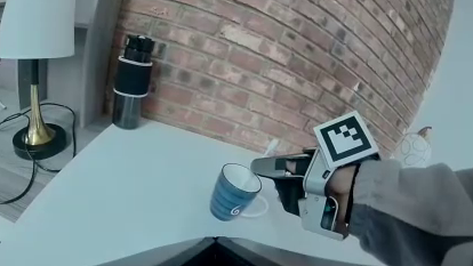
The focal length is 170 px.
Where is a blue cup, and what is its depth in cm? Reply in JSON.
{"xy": [237, 191], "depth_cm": 26.3}
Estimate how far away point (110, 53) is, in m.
0.420
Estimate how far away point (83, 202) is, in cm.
24.0
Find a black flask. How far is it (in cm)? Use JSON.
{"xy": [129, 81], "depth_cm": 37.9}
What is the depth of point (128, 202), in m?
0.278
